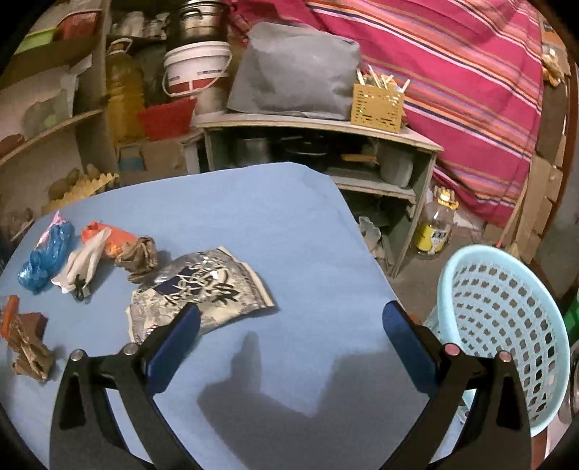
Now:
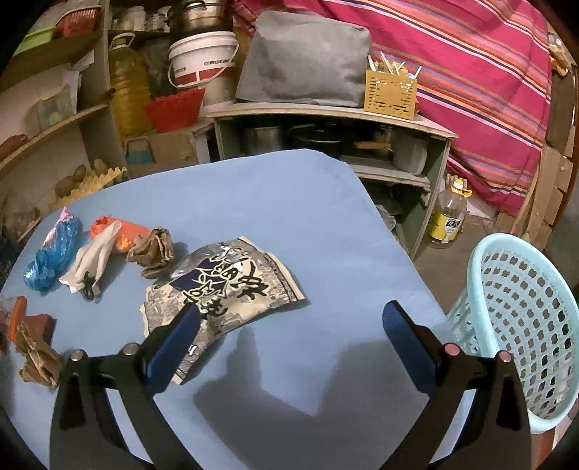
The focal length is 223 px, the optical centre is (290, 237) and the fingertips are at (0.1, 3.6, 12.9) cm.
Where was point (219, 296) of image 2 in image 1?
[195, 300]
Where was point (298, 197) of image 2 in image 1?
[277, 210]
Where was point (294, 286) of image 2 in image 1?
[264, 293]
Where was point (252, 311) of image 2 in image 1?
[225, 316]
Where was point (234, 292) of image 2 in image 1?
[209, 297]
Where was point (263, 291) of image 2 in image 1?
[235, 298]
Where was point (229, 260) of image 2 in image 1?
[207, 269]
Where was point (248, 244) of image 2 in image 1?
[225, 254]
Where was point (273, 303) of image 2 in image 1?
[243, 309]
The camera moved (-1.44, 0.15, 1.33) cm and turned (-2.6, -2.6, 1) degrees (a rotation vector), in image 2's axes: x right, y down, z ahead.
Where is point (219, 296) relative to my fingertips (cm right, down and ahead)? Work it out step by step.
Match in image 1: (195, 300)
Lens distortion: too large to triangulate
Depth ~ 13.8 cm
Right of the camera ~ -4.7 cm
Down from the camera ~ 3.9 cm
From the fingertips = (right, down, depth) - fingertips = (-4.7, 3.9, 13.8) - (0.1, 3.6, 12.9) = (-4.8, 0.3, 0.9) cm
Is that point where the fingertips would close? maybe
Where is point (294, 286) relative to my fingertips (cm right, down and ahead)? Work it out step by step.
Match in image 1: (264, 293)
Lens distortion: small
Without the rotation = (264, 293) rotated by (2.6, 2.6, -1) degrees = (275, 282)
Disparity in x = 275 - 294 = -19 px
Pixels from centre = 275 - 290 = -15 px
Depth = (focal length * move right - pixels from centre * move ahead) / disparity = (223 * (-1.44) - (-15) * 1.33) / (-19) = (-321.12 - (-19.95)) / (-19) = -301.17 / (-19) = 15.9 cm
Right of the camera = (x - centre x) * depth / focal length = (294 - 290) * 15.9 / 223 = 0.3 cm
Down from the camera = (y - centre y) * depth / focal length = (286 - 237) * 15.9 / 223 = 3.5 cm
From the fingertips = (right, down, depth) - fingertips = (0.3, 3.5, 15.9) - (0.1, 3.6, 12.9) = (0.2, -0.1, 3.0) cm
Is that point where the fingertips would close? no
